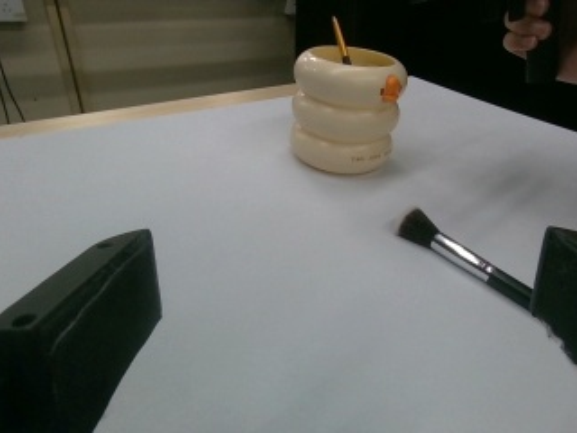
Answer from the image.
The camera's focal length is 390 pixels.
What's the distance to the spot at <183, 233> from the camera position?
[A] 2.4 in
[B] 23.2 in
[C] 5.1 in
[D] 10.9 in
D
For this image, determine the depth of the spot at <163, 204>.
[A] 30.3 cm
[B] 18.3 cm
A
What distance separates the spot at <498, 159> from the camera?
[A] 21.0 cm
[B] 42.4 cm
B
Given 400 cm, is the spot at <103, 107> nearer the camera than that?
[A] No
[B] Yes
B
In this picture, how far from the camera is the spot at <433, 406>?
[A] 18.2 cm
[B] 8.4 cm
A
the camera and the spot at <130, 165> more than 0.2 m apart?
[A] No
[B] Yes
B
